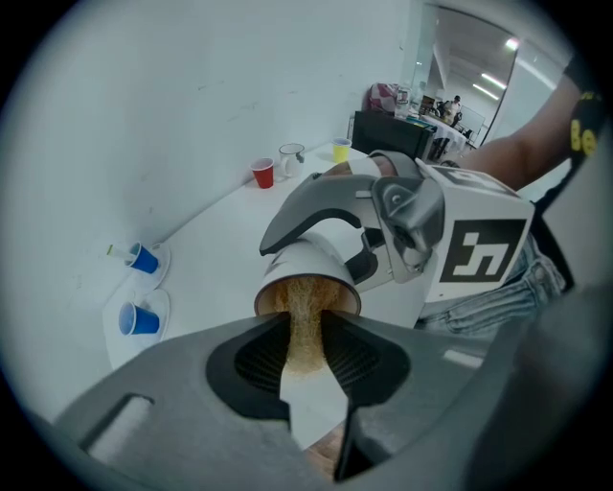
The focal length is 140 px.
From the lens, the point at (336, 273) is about 9.4 cm away.
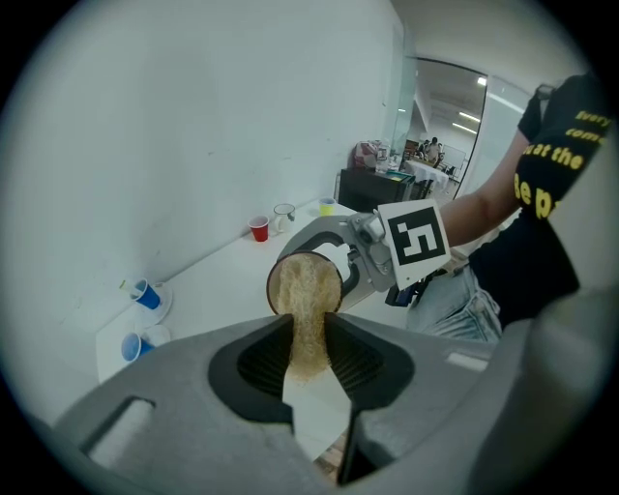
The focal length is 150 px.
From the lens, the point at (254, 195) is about 51.7 cm away.
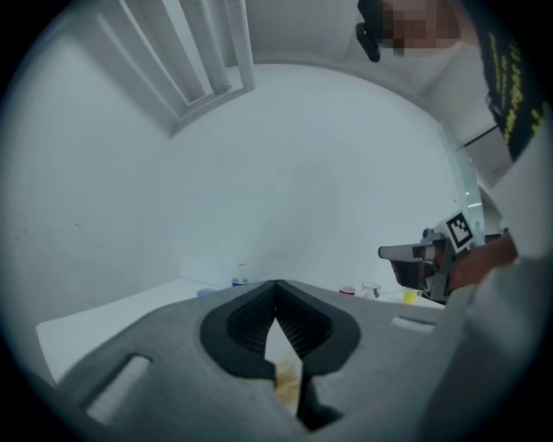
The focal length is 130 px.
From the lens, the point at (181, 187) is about 62.5 cm away.
